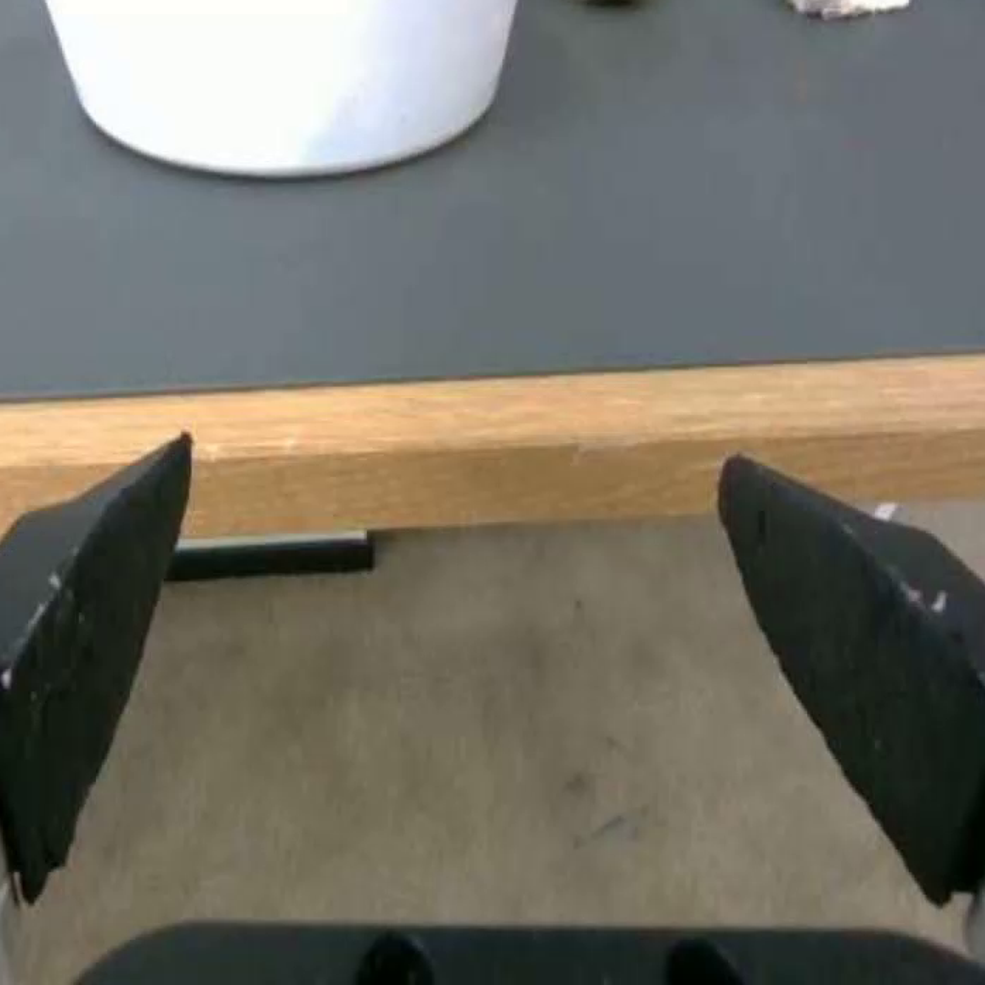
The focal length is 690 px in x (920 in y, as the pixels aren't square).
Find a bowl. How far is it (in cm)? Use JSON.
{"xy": [289, 67], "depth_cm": 22.3}
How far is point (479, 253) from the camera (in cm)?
22.9
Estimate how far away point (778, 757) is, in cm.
90.7
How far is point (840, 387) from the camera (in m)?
0.190
